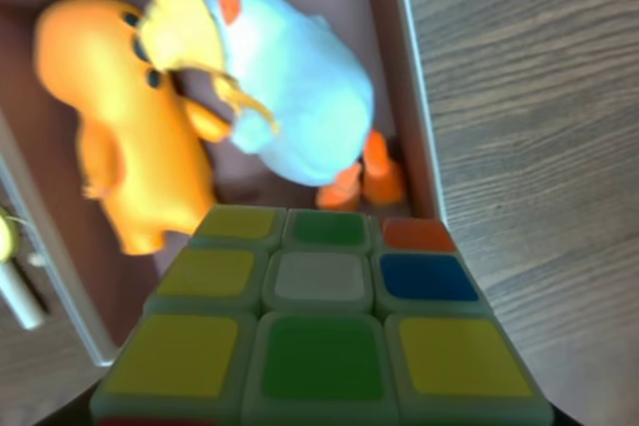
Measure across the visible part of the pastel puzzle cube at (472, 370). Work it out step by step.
Real size ≈ 2.0 cm
Edges: (394, 370), (527, 370)
Apparent size = 527 - 394 = 133 px
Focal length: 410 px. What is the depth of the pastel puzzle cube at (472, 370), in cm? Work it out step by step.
Depth = focal length * real size / apparent size = 410 * 2.0 / 133 = 6.2 cm
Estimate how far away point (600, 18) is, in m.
0.247
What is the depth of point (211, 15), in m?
0.178
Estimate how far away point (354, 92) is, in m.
0.191
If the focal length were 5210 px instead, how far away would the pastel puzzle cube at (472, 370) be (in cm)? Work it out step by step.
Depth = focal length * real size / apparent size = 5210 * 2.0 / 133 = 78.3 cm
